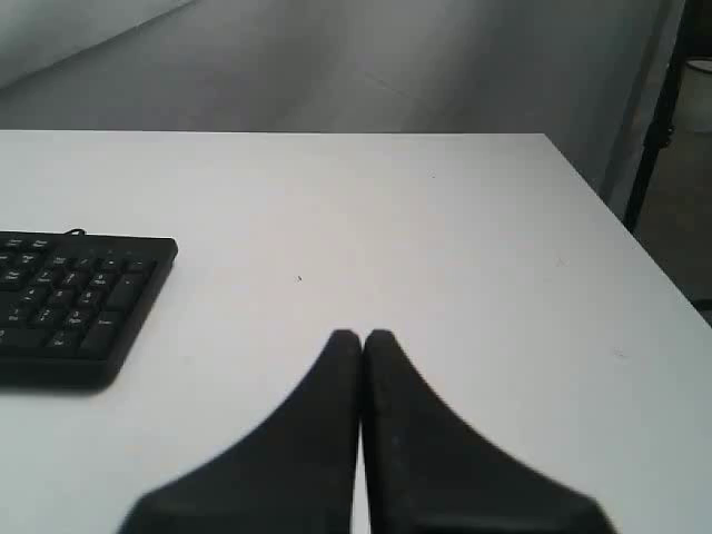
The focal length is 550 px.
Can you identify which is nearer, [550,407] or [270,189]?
[550,407]

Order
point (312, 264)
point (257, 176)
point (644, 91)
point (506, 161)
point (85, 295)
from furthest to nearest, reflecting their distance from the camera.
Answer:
point (644, 91) > point (506, 161) > point (257, 176) > point (312, 264) > point (85, 295)

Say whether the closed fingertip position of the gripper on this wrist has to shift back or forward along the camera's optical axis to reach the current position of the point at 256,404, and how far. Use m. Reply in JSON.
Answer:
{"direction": "forward", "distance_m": 0.179}

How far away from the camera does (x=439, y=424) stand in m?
0.077

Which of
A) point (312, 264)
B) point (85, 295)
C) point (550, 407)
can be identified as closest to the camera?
point (550, 407)

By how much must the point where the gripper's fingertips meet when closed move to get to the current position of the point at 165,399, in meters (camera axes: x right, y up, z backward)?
(-0.105, -0.050, -0.180)

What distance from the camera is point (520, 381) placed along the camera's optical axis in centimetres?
32.1

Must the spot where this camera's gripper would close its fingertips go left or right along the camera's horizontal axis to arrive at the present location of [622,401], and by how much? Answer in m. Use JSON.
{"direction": "right", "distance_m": 0.149}

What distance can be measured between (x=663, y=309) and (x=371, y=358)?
34.9 cm

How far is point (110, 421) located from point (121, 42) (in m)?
0.580

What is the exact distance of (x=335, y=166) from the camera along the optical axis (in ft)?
1.775

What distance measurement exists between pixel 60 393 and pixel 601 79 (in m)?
0.740

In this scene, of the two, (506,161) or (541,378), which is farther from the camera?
(506,161)

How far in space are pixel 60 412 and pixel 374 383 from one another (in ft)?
0.864

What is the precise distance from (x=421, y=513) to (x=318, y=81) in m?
0.744

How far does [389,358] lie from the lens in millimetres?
101

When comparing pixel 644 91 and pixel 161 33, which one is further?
pixel 644 91

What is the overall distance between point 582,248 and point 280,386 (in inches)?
10.50

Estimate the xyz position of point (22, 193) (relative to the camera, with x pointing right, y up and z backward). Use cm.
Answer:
(-28.6, 4.5, -47.6)

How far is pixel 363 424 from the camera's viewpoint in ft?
0.334

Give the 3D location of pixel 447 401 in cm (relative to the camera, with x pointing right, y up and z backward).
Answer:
(5.2, -8.7, -30.7)

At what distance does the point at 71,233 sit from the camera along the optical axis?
425 millimetres

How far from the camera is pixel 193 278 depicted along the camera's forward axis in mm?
387

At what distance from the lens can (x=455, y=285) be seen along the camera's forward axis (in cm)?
39.2

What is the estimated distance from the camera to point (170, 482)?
0.261m

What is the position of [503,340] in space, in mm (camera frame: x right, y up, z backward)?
(94, -60, -347)

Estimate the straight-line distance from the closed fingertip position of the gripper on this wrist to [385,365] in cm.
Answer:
2.7
